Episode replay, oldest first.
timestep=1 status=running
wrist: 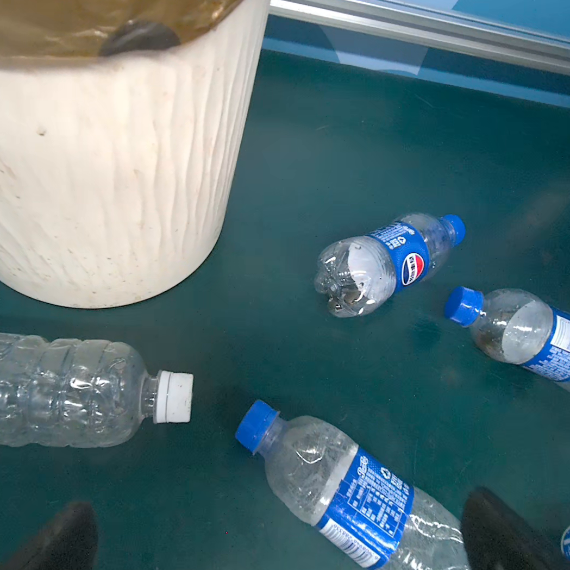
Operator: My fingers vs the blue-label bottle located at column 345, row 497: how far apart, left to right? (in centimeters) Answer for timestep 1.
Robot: The off-center distance of the blue-label bottle located at column 345, row 497 from the gripper centerline is 4.2 cm to the right.
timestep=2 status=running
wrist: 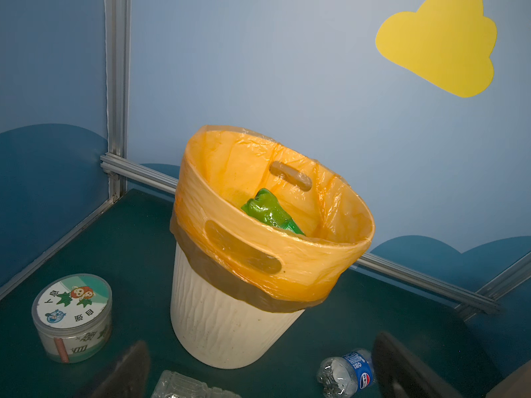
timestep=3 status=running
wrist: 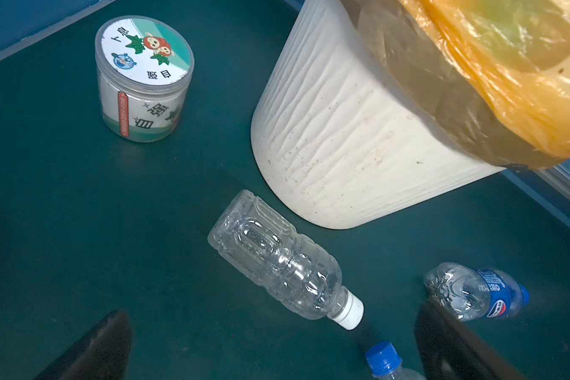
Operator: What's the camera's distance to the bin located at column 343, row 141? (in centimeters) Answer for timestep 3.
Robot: Measured from the camera, the bin located at column 343, row 141 is 23.3 cm away.
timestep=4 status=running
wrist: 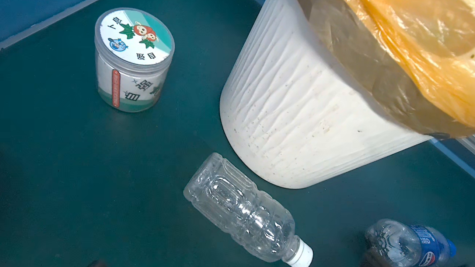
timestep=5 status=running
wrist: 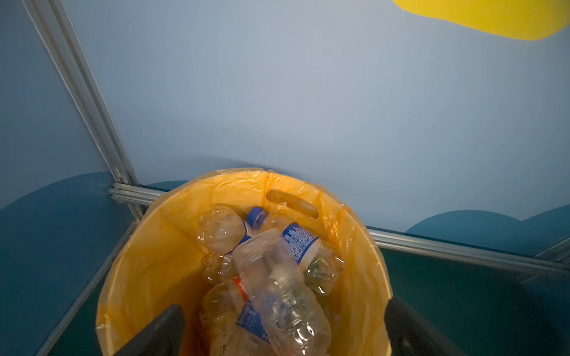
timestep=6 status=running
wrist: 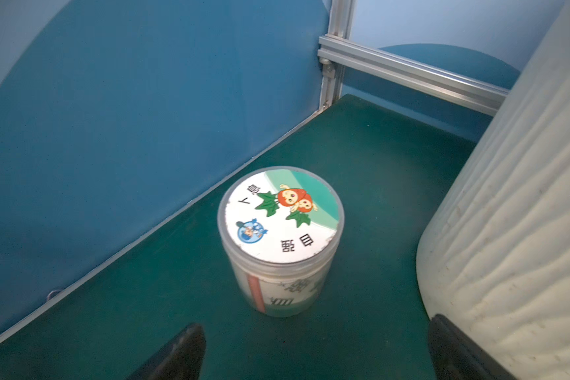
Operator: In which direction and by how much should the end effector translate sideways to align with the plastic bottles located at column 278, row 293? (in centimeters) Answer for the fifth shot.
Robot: To be in line with the plastic bottles located at column 278, row 293, the fingertips should slide 0.3 cm to the left.
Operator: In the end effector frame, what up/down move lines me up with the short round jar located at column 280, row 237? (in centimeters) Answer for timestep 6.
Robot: To line the gripper up with the short round jar located at column 280, row 237 in its own frame, it must move 0.7 cm up.
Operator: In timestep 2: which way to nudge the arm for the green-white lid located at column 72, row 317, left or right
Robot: Relative to my fingers, the green-white lid located at column 72, row 317 is on my left.
